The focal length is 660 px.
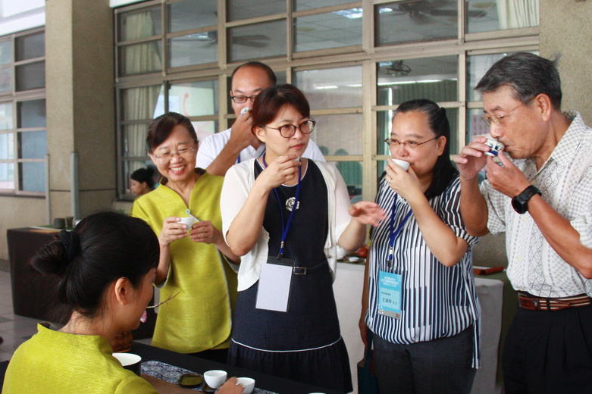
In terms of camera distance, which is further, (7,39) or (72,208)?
(7,39)

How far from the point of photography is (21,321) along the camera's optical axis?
5.58m

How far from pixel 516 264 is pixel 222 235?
2.98 feet

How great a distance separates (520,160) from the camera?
2.01 meters

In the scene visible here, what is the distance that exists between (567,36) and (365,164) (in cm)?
174

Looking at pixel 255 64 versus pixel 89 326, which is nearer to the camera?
pixel 89 326

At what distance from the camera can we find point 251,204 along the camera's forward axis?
1928mm

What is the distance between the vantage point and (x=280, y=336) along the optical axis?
198 cm

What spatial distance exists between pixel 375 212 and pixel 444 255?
229 mm

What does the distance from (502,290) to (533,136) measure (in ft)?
6.39

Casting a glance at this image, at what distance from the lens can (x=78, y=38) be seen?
6.83 m

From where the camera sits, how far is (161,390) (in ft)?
5.91

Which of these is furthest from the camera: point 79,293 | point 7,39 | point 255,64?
point 7,39

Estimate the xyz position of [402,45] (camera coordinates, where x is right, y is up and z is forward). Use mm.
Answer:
(764, 1099, 4960)

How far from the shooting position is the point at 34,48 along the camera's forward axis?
7.89 metres

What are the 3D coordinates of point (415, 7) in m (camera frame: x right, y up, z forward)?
(0.85, 1.35, 4.93)

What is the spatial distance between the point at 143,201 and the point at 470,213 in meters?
1.11

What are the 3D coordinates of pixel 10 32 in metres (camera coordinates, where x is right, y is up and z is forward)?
(-3.53, 2.03, 8.11)

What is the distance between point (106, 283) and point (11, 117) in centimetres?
779

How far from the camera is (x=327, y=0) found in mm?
5439

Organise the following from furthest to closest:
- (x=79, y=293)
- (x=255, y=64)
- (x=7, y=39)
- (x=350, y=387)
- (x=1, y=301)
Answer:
1. (x=7, y=39)
2. (x=1, y=301)
3. (x=255, y=64)
4. (x=350, y=387)
5. (x=79, y=293)

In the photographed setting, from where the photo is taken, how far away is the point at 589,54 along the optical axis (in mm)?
3816

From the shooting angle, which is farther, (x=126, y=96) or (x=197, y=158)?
(x=126, y=96)
